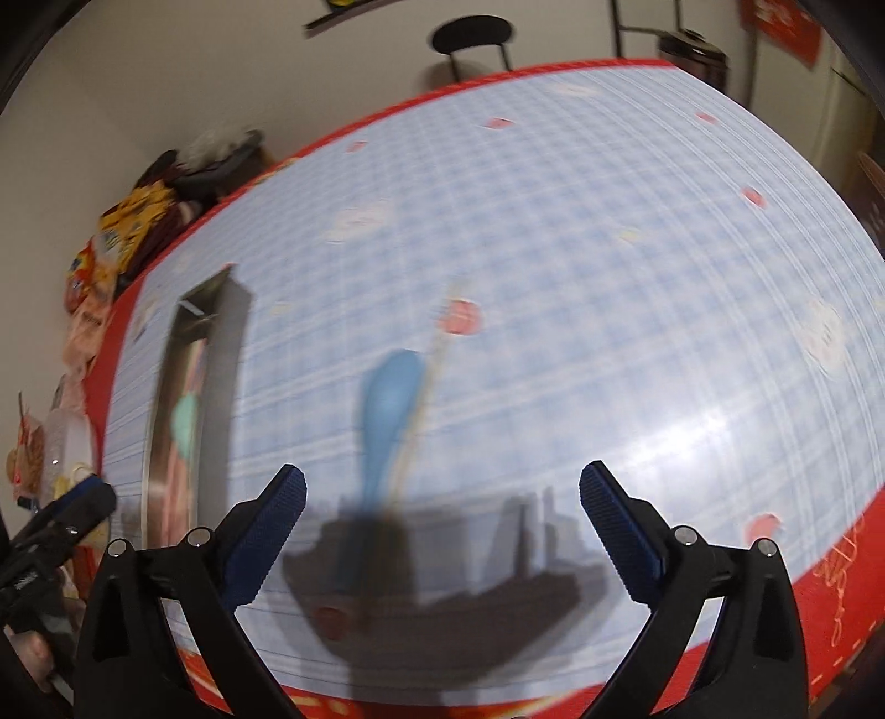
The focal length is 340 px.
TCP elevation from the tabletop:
5 centimeters.
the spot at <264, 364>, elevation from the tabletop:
0 centimeters.
